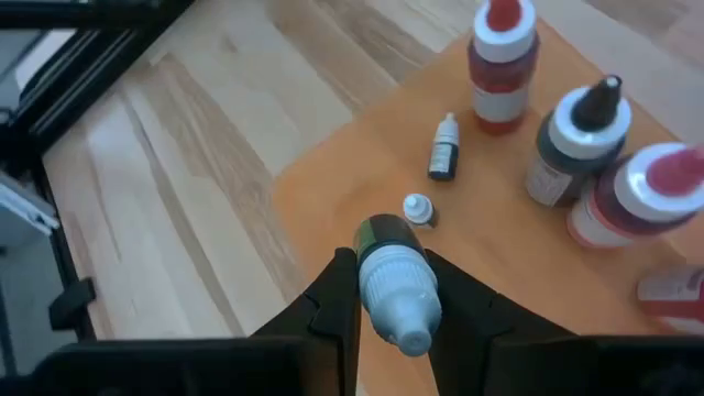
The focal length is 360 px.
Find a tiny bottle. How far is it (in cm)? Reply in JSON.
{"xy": [446, 142], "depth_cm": 24.3}
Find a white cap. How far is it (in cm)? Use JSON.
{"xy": [397, 276], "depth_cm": 8.0}
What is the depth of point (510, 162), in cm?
24.3
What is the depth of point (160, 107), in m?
0.383
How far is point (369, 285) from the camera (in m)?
0.083
